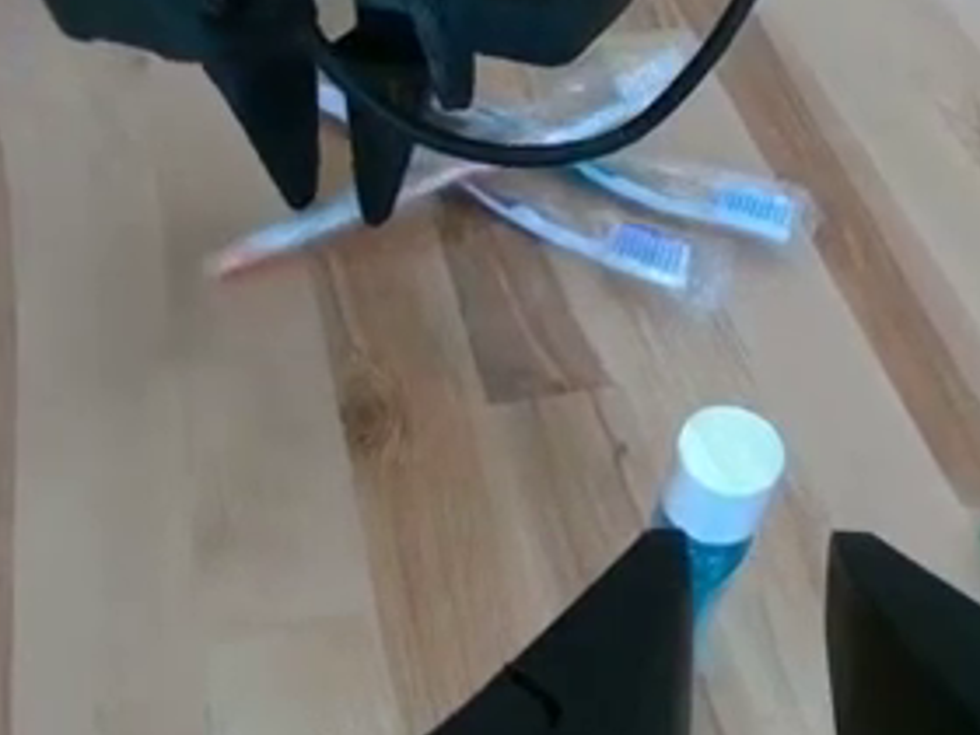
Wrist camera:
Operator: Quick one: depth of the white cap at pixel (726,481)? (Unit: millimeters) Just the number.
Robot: 230
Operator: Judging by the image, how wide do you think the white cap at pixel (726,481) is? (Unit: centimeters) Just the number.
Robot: 2.1
